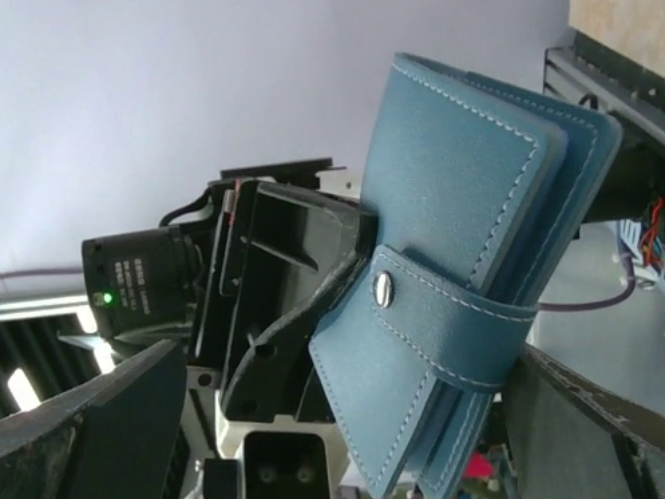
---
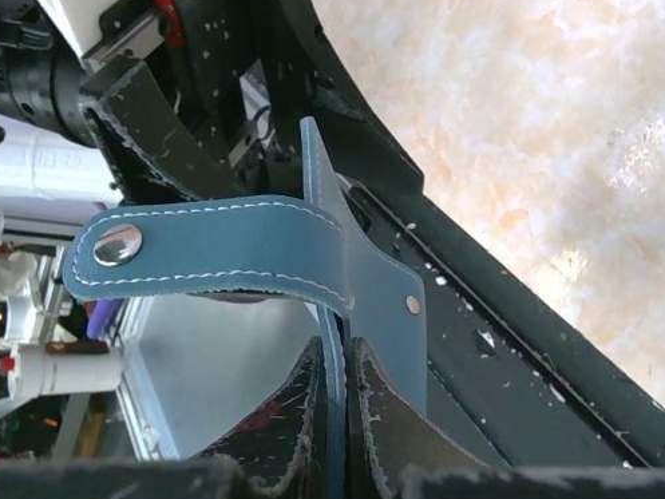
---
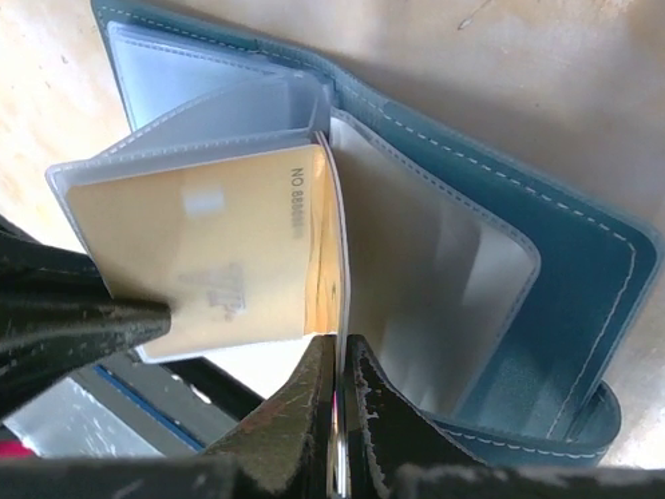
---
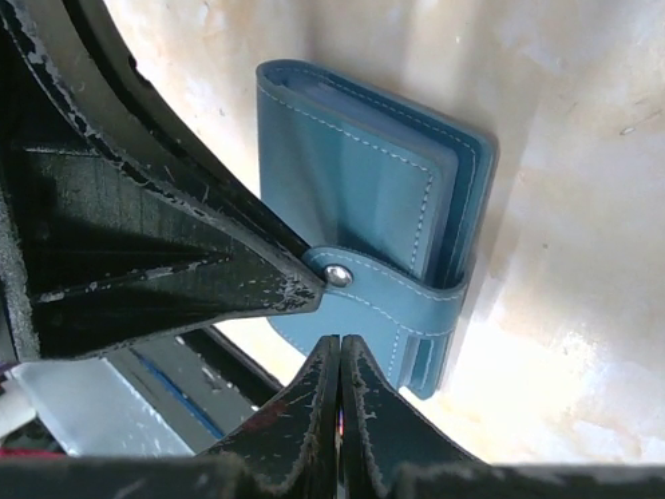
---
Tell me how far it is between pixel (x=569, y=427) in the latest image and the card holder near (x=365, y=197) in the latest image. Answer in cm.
about 9.2 centimetres
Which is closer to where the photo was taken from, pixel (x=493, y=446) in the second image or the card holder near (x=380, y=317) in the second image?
the card holder near (x=380, y=317) in the second image
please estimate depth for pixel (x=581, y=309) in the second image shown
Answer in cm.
about 35.8 centimetres
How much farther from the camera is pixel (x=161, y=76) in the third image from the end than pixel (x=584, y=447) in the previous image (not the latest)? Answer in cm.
9.3 centimetres
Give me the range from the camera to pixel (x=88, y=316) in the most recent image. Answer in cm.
about 15.6 centimetres
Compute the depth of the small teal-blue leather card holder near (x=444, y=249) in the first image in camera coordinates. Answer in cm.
about 13.5 centimetres
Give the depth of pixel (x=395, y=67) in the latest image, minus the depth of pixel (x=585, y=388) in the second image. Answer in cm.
-19.4 centimetres
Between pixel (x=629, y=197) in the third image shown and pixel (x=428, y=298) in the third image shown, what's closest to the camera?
pixel (x=629, y=197) in the third image shown
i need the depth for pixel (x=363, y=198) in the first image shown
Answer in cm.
about 17.8 centimetres
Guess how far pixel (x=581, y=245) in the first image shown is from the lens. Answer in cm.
about 69.4 centimetres
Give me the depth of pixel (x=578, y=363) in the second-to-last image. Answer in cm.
about 12.4 centimetres
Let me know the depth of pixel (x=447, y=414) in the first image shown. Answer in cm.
about 13.7 centimetres
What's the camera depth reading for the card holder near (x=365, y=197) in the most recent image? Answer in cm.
about 16.2 centimetres
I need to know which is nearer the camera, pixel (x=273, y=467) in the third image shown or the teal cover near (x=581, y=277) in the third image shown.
pixel (x=273, y=467) in the third image shown
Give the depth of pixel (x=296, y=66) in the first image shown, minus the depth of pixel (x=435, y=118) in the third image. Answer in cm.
61.8 centimetres
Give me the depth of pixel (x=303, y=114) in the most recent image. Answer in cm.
about 16.5 centimetres
